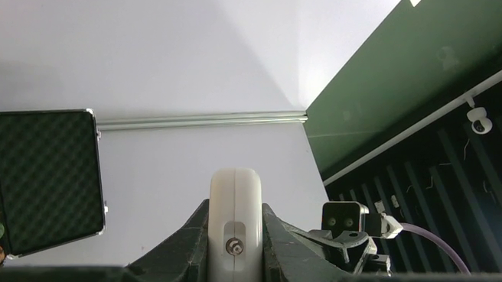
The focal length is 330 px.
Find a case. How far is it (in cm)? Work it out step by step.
Pixel: (39, 177)
Opposite edges: (1, 112), (6, 256)
Span in pixels = sqrt((6 - 1)^2 + (256 - 112)^2) = 144 px
Physical span ≈ 28.9 cm
Distance = focal length * physical span / span in pixels = 330 * 28.9 / 144 = 66.2 cm
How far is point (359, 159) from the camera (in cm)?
249.9
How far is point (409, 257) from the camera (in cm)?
226.5
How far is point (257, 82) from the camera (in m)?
0.985
